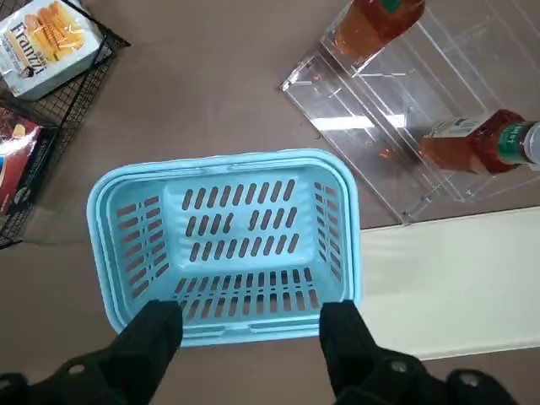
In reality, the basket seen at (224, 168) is 32 cm wide.
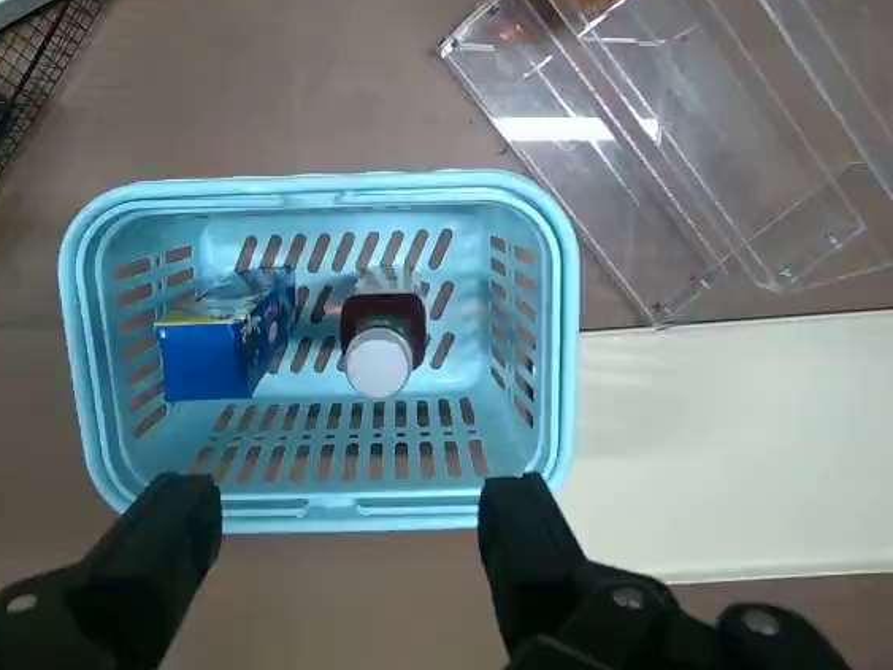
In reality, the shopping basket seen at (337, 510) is 32 cm wide.
